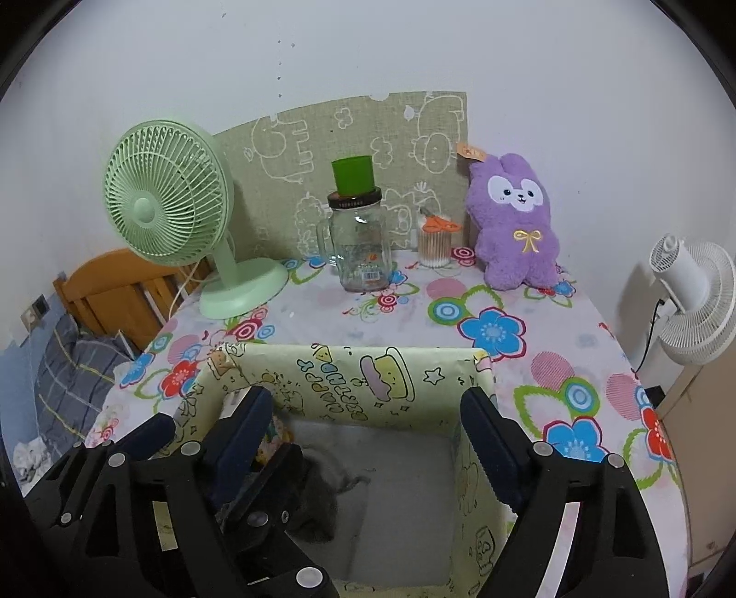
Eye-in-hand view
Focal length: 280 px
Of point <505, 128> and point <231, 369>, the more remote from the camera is point <505, 128>.
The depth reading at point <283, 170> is 44.2 centimeters.
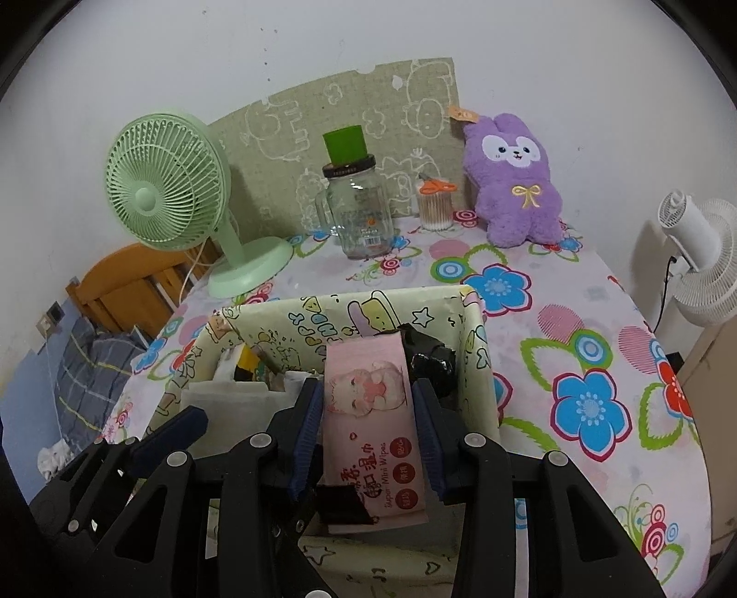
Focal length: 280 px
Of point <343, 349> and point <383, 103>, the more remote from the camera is point <383, 103>.
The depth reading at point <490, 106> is 33.9 centimeters.
